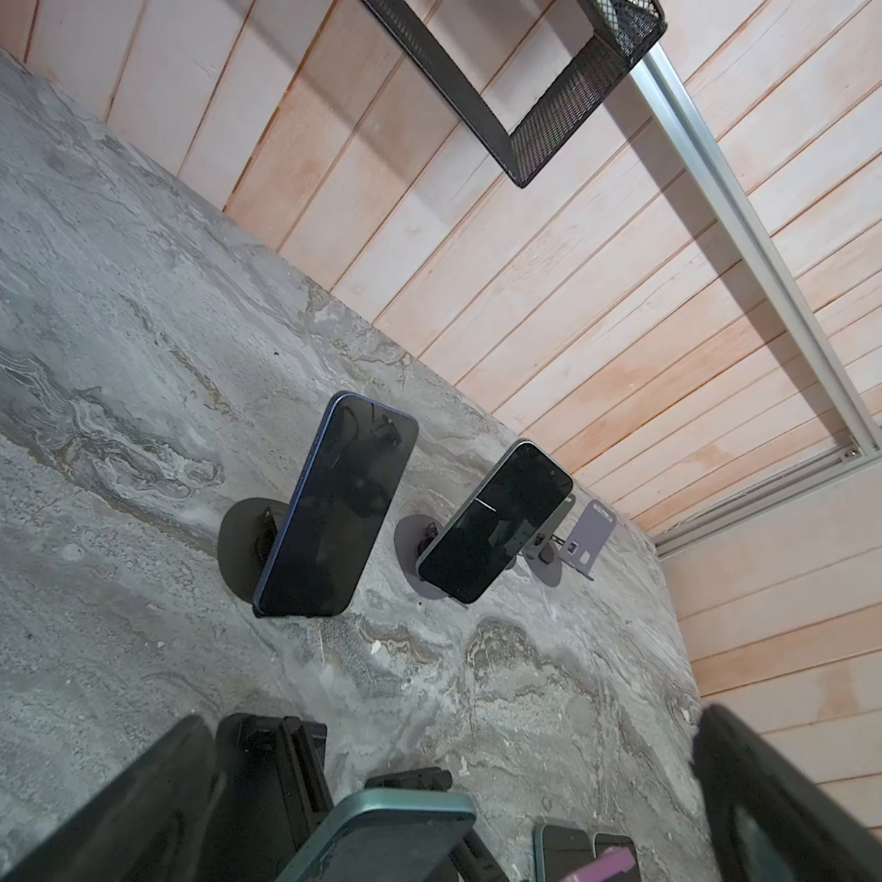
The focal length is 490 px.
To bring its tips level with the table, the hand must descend 9.9 inches.
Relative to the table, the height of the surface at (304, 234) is 1.1 inches.
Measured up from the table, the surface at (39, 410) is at 0.0 inches.
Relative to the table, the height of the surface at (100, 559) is 0.0 inches.
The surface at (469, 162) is 7.7 inches above the table.
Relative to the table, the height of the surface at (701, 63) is 15.6 inches.
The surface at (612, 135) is 12.2 inches above the table.
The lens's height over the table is 13.0 inches.
